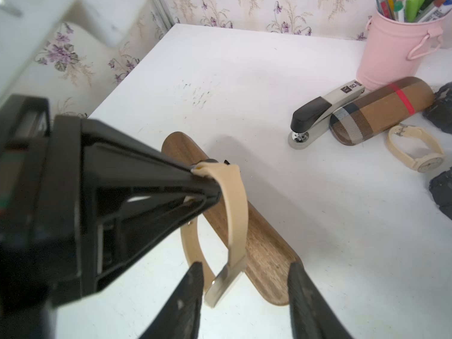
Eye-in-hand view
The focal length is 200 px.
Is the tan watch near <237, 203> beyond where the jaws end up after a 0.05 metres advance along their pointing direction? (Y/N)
N.
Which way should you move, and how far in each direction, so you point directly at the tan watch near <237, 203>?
Left 0.003 metres / up 0.020 metres.
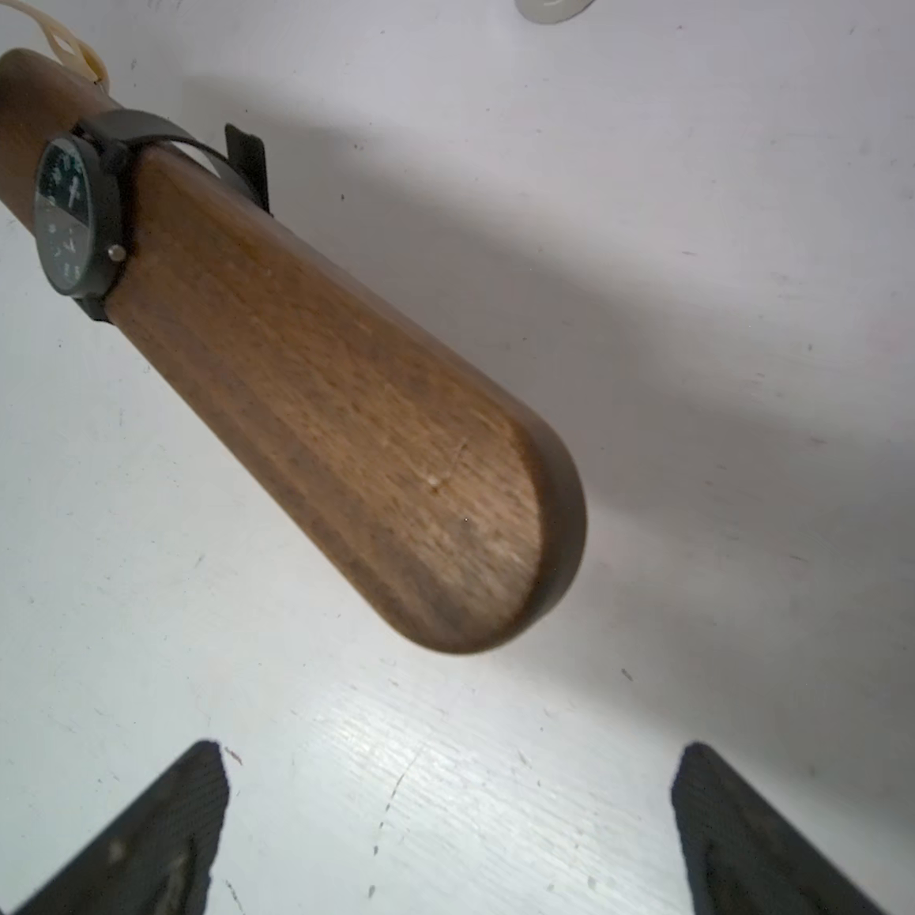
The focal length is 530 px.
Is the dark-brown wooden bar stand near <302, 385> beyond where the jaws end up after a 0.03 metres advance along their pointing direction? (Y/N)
Y.
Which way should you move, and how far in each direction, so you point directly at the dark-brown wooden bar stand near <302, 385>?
Left 0.031 metres / up 0.051 metres.
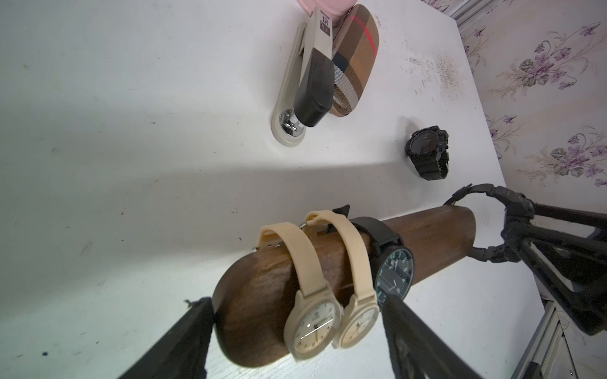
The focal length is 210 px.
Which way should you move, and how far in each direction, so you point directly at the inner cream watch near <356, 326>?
Right 0.031 metres / down 0.029 metres.
